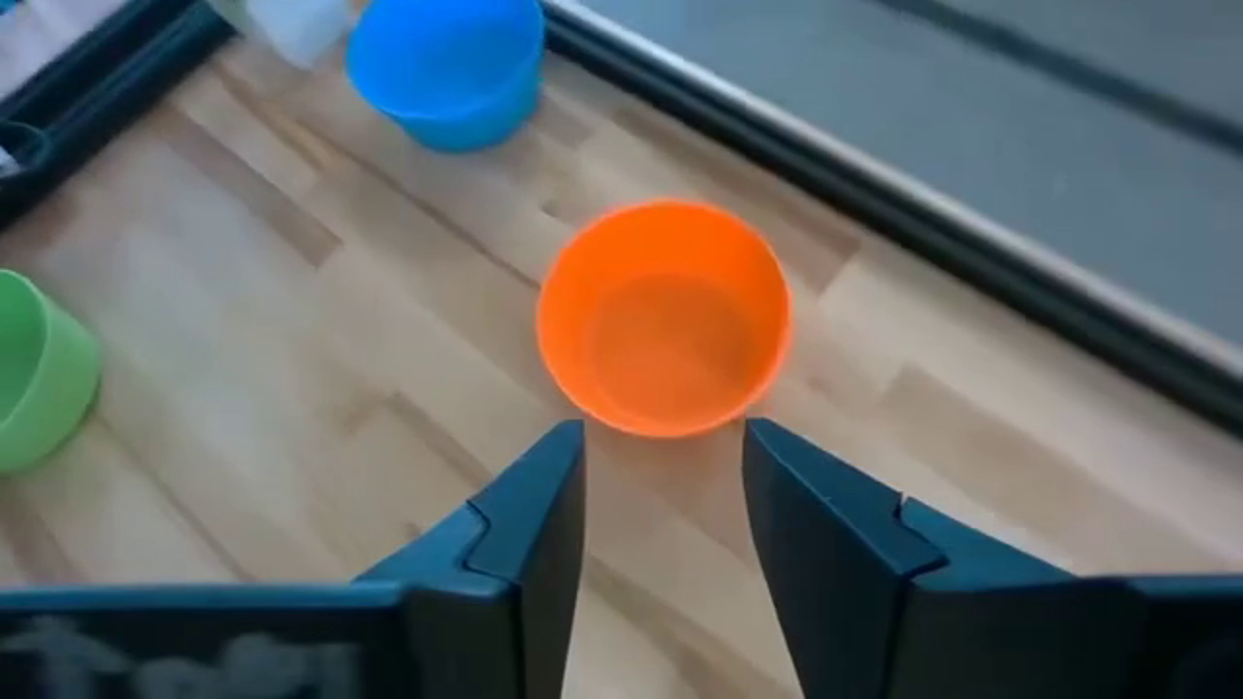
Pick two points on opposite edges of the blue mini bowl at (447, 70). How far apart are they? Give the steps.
True size ≈ 11.4 cm
Opposite edges: (348, 76), (540, 76)
Apparent size = 540 - 348 = 192 px
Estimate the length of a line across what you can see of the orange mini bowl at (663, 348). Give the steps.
True size ≈ 12.0 cm
Opposite edges: (535, 318), (791, 318)
Apparent size = 791 - 535 = 256 px
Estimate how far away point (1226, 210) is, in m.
1.132
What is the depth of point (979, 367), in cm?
31.6
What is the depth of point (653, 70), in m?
0.390
